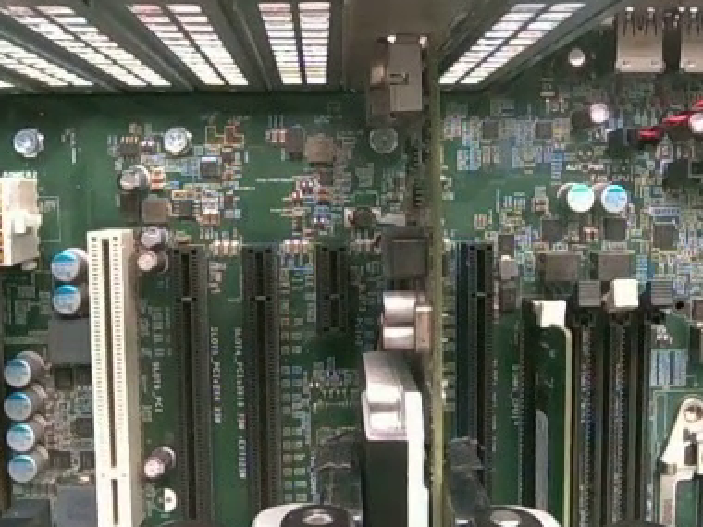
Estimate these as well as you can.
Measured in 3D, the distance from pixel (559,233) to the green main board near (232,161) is 9.7 centimeters.
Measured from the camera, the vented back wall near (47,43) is 13.8 centimeters away.
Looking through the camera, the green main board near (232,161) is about 20.8 centimeters away.
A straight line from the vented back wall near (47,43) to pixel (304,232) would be 9.1 centimeters long.
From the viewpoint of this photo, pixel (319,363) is 21.4 centimeters away.
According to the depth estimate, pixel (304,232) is 21.0 centimeters from the camera.
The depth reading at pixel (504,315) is 21.4 centimeters.
